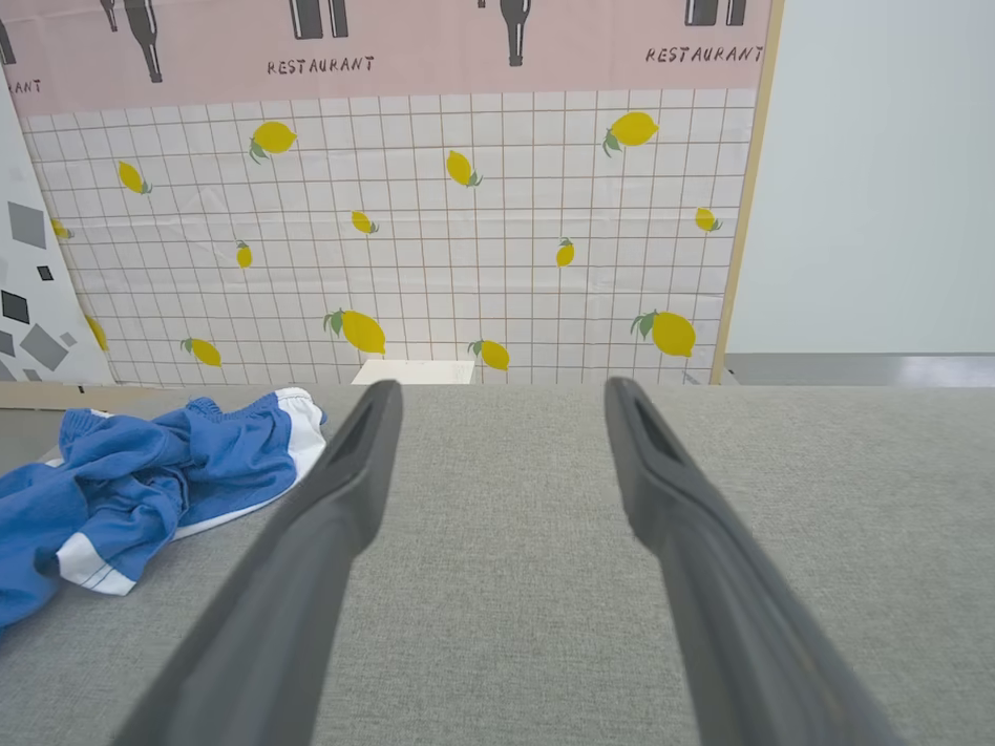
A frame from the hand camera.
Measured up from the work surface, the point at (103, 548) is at 2.7 cm.
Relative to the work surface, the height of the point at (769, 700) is 16.6 cm.
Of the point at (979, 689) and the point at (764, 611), the point at (764, 611) is higher.
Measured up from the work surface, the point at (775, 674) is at 16.7 cm.
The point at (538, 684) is 0.0 cm above the work surface.
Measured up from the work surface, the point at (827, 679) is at 16.7 cm.
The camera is 22.1 cm above the work surface.
